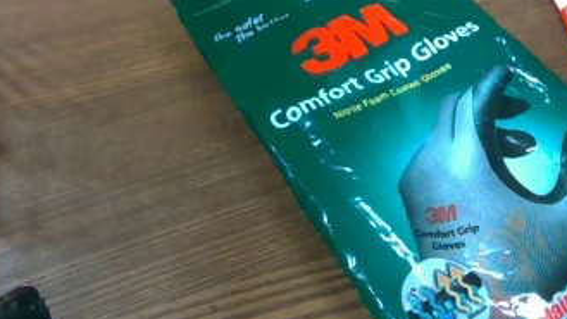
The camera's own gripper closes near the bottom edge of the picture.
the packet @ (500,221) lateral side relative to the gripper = Right.
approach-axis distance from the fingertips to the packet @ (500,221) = 4 in.
